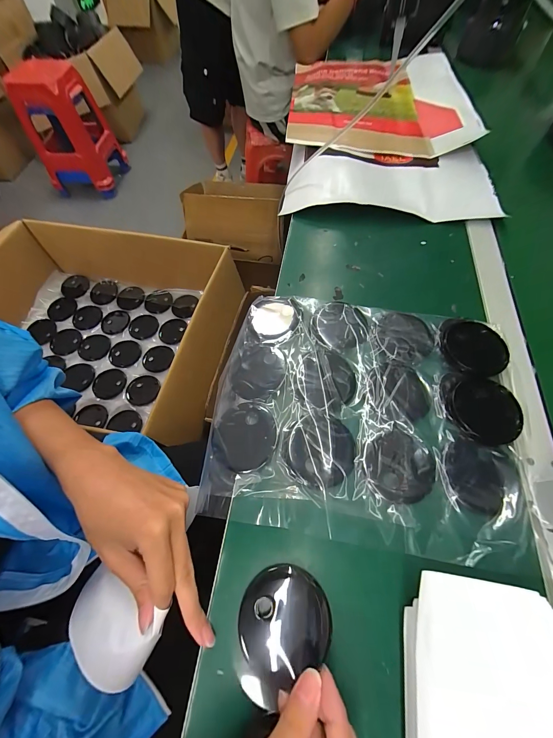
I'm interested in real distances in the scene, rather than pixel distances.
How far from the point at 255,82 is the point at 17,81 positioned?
1623 millimetres

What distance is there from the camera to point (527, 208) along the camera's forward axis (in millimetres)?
682

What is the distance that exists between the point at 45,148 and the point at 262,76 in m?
1.530

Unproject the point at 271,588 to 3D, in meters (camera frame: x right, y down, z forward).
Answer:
(-0.004, 0.198, 0.256)

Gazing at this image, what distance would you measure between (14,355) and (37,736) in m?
0.380

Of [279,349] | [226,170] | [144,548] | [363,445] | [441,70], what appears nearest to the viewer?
[144,548]

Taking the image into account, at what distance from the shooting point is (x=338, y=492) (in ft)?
0.943

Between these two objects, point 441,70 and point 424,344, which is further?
point 441,70

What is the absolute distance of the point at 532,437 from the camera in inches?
12.14

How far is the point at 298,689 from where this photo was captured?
19.8 cm

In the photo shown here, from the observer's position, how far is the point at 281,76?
38.38 inches

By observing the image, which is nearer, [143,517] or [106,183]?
[143,517]

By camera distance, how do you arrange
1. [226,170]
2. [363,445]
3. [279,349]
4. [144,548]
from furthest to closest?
[226,170] → [279,349] → [363,445] → [144,548]

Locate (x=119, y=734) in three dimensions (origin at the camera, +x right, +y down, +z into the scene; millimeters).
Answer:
(-168, 390, 304)

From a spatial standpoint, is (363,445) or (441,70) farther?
(441,70)

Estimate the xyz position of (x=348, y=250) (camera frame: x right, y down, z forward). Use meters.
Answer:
(0.116, -0.192, 0.460)

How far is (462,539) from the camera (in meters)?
0.272

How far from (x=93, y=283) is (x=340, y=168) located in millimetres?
717

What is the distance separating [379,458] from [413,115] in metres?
0.802

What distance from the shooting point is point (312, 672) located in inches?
7.94

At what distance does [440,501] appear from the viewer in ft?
0.939

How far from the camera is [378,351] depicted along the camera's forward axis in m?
0.362

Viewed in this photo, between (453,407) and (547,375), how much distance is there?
0.654 metres
